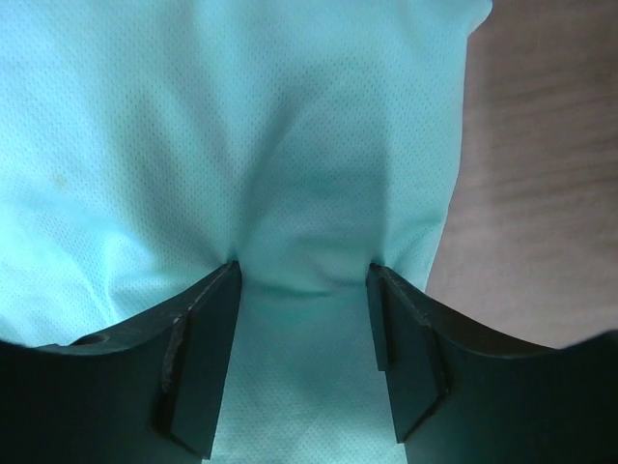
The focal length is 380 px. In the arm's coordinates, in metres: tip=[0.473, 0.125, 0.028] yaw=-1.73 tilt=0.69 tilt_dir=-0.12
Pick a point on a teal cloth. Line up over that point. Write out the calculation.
Teal cloth: at (183, 137)
Going straight down, the gripper lands at: (303, 276)
Gap right in the picture: about -0.043 m
Gap up in the picture: about 0.053 m
Picture right, in the arm's axes = (cos(yaw), sin(yaw)) = (cos(-1.73), sin(-1.73)) = (-0.159, -0.987)
Picture up, in the arm's axes = (-sin(yaw), cos(yaw)) = (0.987, -0.159)
Move = gap right * picture right + gap up * picture up = -0.043 * (-0.159, -0.987) + 0.053 * (0.987, -0.159) = (0.059, 0.034) m
New position = tip + move = (0.473, 0.125) + (0.059, 0.034) = (0.532, 0.159) m
Distance to move = sqrt(0.059^2 + 0.034^2) = 0.068 m
Already lined up (within 0.02 m)? 0.068 >= 0.02, so no
